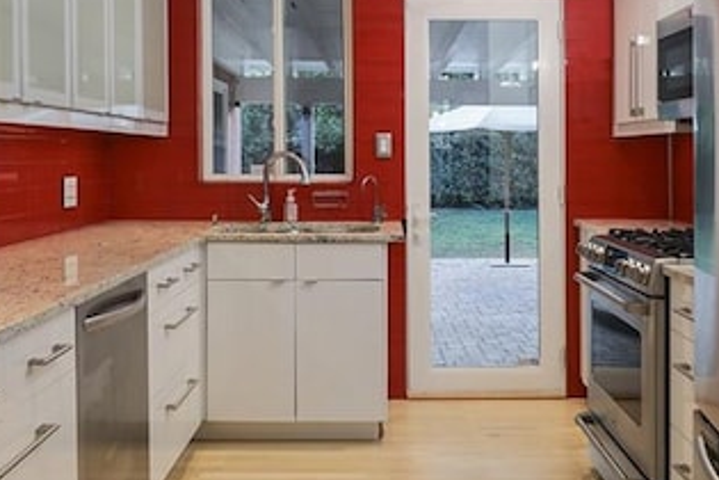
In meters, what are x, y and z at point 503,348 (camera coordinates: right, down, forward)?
(0.75, 0.56, 4.05)

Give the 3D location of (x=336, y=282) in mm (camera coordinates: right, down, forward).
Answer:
(-98, 179, 3393)

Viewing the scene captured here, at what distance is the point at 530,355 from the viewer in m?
4.04

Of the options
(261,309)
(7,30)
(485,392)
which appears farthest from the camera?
(485,392)

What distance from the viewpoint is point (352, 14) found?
12.7ft

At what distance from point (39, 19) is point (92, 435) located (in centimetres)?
127

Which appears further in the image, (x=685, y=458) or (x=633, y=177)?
(x=633, y=177)

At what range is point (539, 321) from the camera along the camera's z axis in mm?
4013

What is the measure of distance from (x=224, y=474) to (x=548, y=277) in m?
1.87

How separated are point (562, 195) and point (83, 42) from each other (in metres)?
2.42

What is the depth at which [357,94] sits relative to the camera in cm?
390

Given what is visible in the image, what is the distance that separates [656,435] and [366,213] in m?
1.92

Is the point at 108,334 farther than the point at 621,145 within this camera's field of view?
No

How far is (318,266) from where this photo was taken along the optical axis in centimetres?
339

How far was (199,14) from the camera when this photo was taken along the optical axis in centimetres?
391

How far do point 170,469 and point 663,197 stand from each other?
268 centimetres

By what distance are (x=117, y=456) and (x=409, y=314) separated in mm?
1982

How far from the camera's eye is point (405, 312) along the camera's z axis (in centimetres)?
399

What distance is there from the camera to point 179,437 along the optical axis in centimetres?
300

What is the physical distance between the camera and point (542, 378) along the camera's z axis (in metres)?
4.02

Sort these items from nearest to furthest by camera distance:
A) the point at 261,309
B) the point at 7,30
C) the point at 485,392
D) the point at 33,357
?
the point at 33,357, the point at 7,30, the point at 261,309, the point at 485,392

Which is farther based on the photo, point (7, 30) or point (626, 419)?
point (626, 419)

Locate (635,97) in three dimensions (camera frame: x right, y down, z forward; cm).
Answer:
(127, -66, 347)
